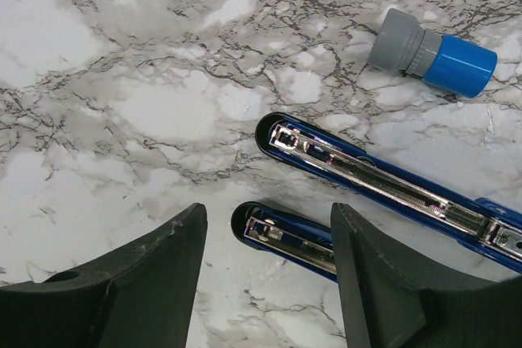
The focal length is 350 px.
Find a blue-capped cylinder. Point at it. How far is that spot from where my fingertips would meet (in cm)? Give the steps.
Where the fingertips would meet: at (270, 210), depth ≈ 14.9 cm
Blue-capped cylinder: at (455, 64), depth ≈ 18.5 cm
Forward = object depth − fingertip depth = 18.5 − 14.9 = 3.6 cm
Right of the fingertips ≈ 9.7 cm
Down from the fingertips ≈ -7.4 cm
Straight-line distance = √(forward² + right² + down²) = √(3.6² + 9.7² + (-7.4)²) = 12.7 cm
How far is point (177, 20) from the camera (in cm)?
23.9
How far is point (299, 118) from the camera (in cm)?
22.8
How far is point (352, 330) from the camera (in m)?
0.110
